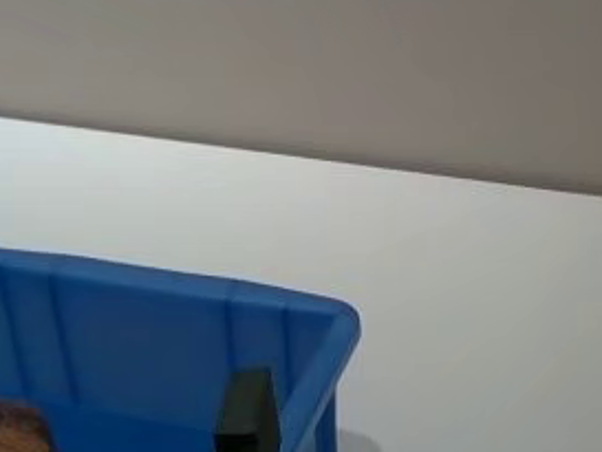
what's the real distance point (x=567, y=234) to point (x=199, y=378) approximately 9.0 inches
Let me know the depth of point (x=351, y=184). approximately 21.1 inches
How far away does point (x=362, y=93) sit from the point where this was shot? approximately 22.1 inches
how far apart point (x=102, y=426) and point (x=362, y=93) approximately 10.9 inches
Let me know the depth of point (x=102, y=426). approximately 14.8 inches
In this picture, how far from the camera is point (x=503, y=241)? approximately 18.7 inches
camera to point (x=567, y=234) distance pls approximately 18.7 inches
